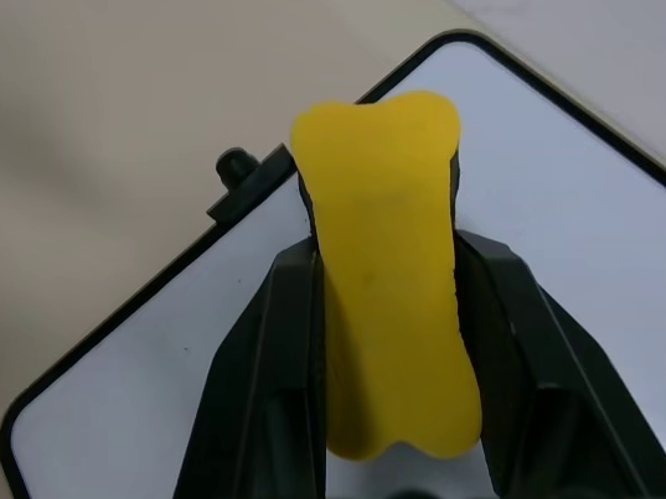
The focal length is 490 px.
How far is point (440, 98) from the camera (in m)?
0.092
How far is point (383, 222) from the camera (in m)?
0.087
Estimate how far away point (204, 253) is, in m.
0.128
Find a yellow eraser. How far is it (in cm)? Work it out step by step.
Position in the image: (372, 160)
Endpoints: (373, 105), (398, 440)
Size in the image = √((398 − 373)² + (440 − 105)²) = 336 px
Physical size ≈ 6.0 cm
Depth = focal length × physical size ÷ size in the image = 490 × 6.0 ÷ 336 = 8.8 cm
